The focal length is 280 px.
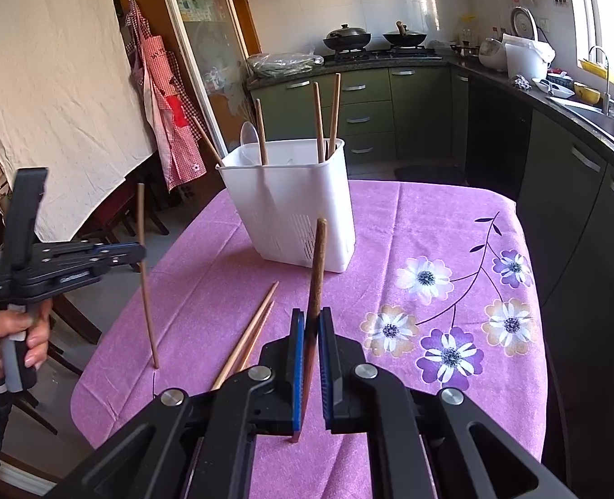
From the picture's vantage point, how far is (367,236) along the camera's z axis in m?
0.40

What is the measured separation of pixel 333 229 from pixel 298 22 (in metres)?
2.12

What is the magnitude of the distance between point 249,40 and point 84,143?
1.49 metres

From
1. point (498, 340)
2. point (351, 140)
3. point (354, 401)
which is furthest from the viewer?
point (351, 140)

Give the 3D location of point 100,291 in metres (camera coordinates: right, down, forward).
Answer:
(-1.550, 0.308, 1.653)

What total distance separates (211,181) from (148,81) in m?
0.65

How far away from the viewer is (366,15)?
4.905 ft

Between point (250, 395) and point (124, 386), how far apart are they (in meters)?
0.35

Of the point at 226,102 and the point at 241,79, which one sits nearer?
the point at 226,102

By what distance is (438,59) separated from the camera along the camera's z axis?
1293 millimetres

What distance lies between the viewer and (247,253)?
0.43m

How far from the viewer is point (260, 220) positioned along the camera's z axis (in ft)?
1.13

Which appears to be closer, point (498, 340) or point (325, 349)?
point (325, 349)

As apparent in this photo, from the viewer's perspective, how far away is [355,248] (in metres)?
0.39

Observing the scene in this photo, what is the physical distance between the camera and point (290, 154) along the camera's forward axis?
32.1 cm

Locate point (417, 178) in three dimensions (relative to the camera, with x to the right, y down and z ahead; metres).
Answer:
(0.744, -0.482, 1.734)

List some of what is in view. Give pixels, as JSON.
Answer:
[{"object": "darker chopstick", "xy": [317, 261]}]

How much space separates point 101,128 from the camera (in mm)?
836
